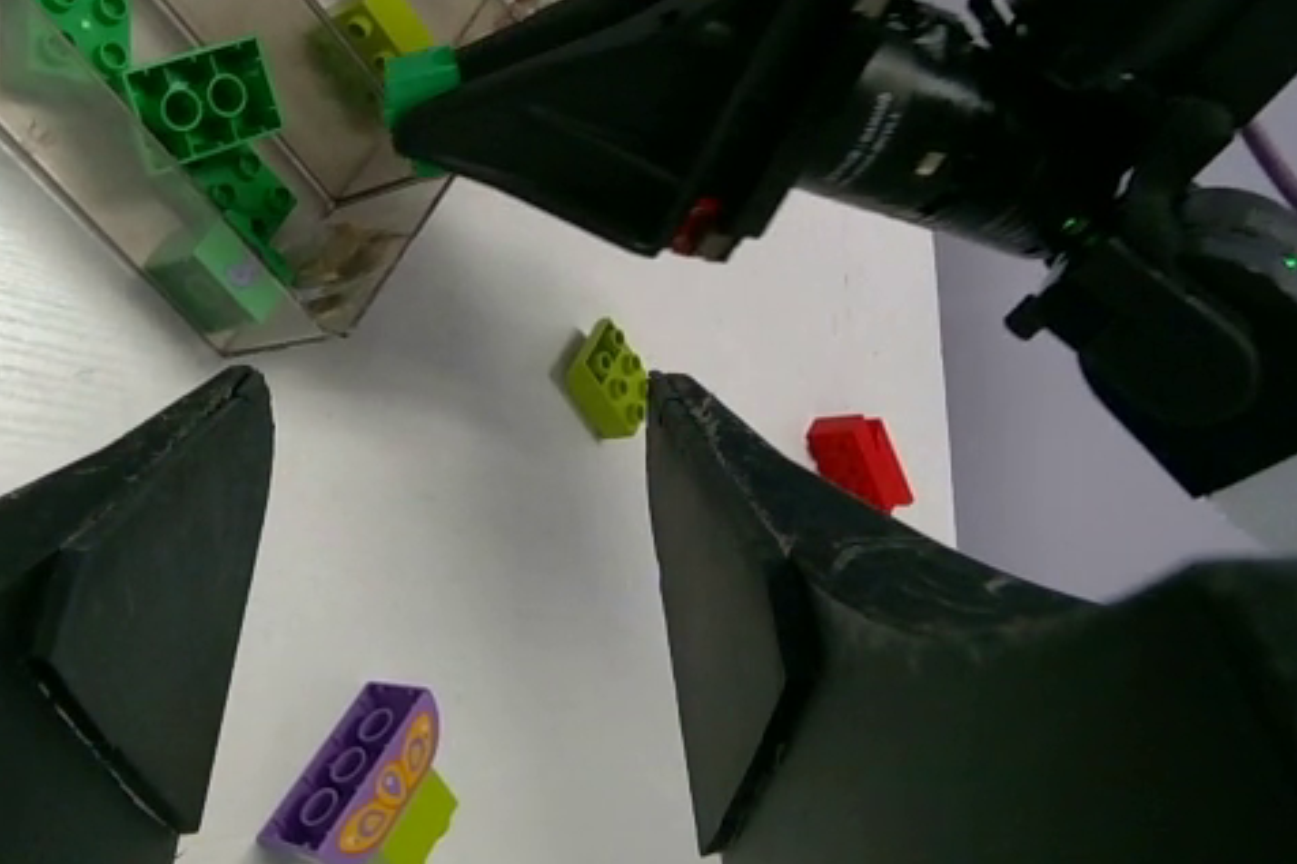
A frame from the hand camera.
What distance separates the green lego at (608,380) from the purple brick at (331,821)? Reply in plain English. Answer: Between the green lego at (608,380) and the purple brick at (331,821), the distance is 22.3cm.
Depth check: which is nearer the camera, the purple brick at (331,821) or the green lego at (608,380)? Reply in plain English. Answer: Between the purple brick at (331,821) and the green lego at (608,380), the one more in the foreground is the purple brick.
